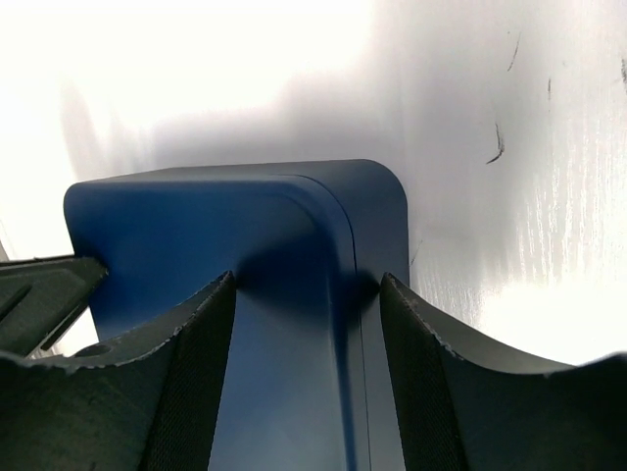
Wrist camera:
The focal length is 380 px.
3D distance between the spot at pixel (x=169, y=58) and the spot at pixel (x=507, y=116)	0.192 m
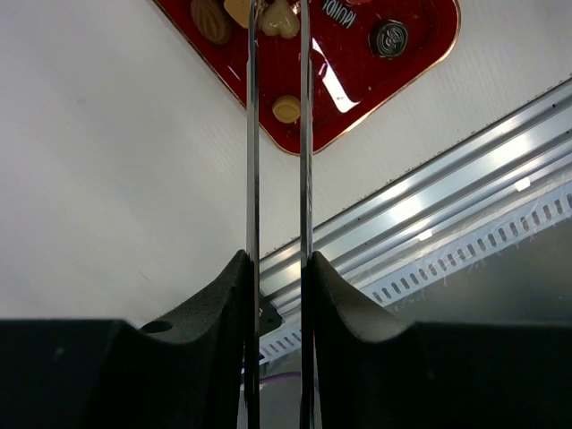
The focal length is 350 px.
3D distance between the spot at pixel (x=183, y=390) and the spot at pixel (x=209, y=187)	0.291 m
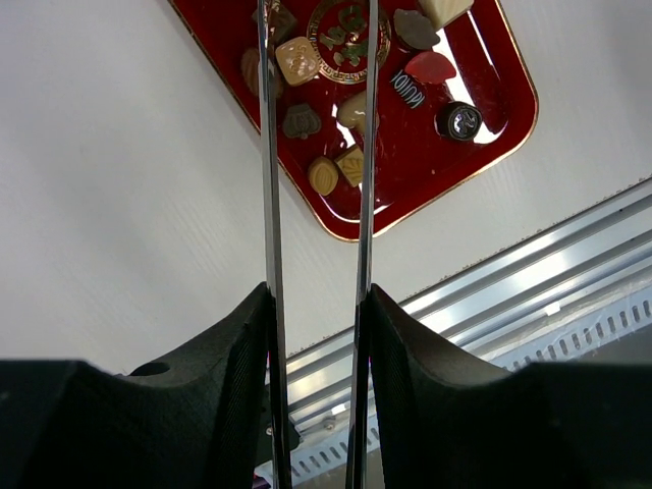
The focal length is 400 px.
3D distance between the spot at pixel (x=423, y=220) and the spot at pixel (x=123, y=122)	0.224 m
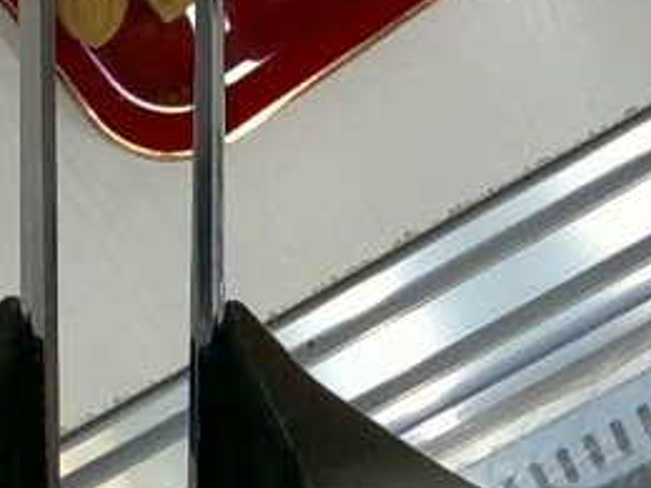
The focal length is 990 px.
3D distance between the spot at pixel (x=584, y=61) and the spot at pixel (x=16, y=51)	0.177 m
